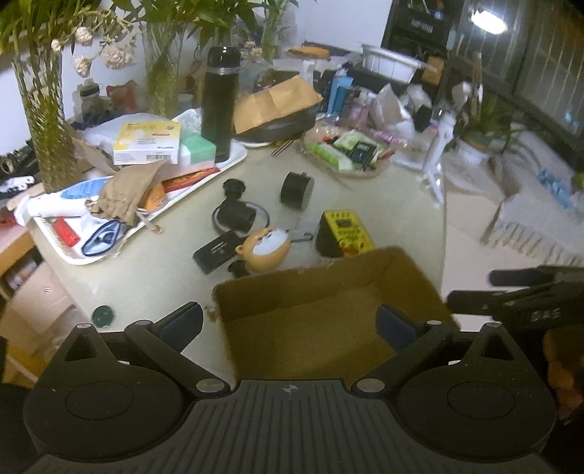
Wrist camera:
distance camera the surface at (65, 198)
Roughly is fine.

About 0.32 m from the camera.

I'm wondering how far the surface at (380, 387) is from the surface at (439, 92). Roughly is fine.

~1.56 m

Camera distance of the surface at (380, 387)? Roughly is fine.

Looks like 0.06 m.

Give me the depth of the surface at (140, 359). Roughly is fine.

I'd estimate 0.07 m.

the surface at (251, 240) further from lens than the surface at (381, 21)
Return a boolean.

false

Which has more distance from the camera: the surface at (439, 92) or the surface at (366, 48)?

the surface at (439, 92)

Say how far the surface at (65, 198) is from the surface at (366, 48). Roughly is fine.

About 1.02 m, straight-line.

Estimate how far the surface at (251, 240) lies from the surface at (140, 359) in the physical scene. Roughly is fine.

The distance is about 0.27 m.

